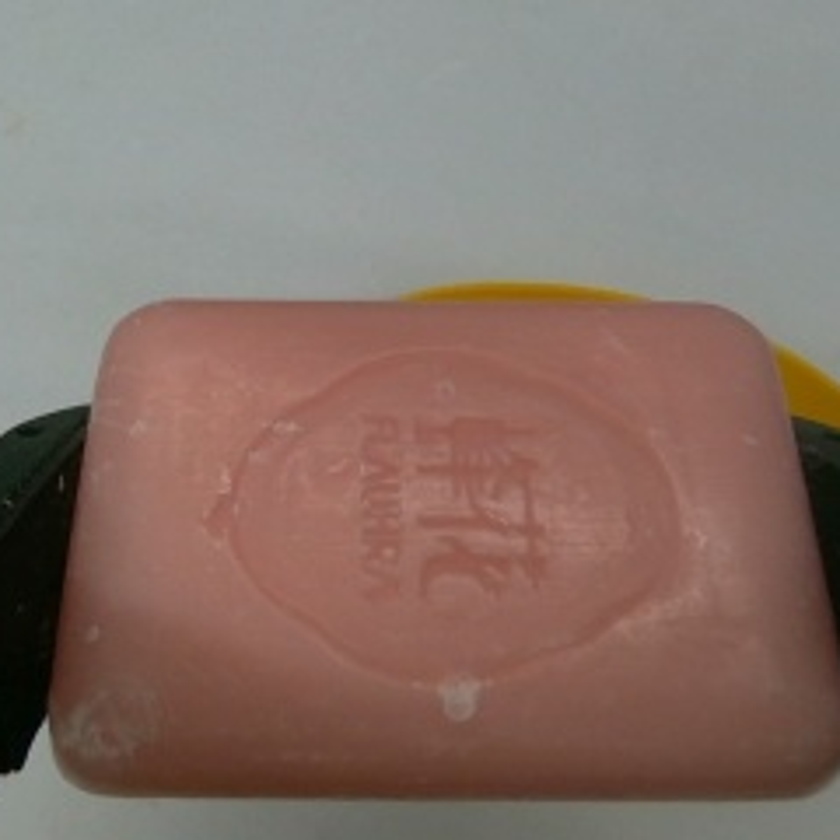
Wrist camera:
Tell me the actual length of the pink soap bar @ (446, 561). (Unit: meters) 0.074m
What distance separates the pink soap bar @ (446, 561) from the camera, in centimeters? 7.3cm
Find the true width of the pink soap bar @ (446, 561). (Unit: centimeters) 4.9cm
